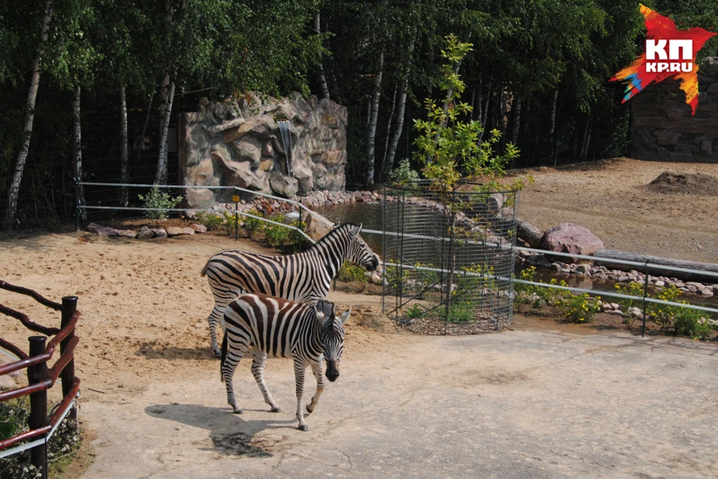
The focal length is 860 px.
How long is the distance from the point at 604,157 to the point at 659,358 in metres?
23.1

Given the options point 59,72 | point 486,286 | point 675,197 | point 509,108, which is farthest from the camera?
point 509,108

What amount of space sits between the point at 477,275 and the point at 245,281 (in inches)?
130

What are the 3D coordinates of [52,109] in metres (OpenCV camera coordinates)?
(-5.89, -2.50, 16.61)

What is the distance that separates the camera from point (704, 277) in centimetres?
1581

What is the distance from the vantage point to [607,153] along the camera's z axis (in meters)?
32.6

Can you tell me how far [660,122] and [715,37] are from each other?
3.57m

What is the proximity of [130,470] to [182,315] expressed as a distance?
15.6ft

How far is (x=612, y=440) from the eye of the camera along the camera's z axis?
7.50 m

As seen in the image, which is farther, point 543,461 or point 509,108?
point 509,108

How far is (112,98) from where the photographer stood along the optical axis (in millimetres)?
18171

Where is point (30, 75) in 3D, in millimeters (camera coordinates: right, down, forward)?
(-6127, -3056, 16113)

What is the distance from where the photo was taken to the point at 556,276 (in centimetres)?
1688

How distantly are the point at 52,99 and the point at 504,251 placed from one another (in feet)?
31.5

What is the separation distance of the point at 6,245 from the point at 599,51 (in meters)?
20.5

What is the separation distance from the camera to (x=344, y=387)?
8739 mm

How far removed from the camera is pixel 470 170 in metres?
11.8

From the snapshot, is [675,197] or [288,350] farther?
[675,197]

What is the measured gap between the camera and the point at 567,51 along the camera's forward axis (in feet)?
93.0

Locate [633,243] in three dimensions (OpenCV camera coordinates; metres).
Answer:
(5.89, 0.09, 18.51)

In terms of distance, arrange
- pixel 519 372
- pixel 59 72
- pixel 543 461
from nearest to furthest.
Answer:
pixel 543 461 < pixel 519 372 < pixel 59 72

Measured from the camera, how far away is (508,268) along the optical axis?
1225cm

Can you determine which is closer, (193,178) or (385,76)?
(193,178)
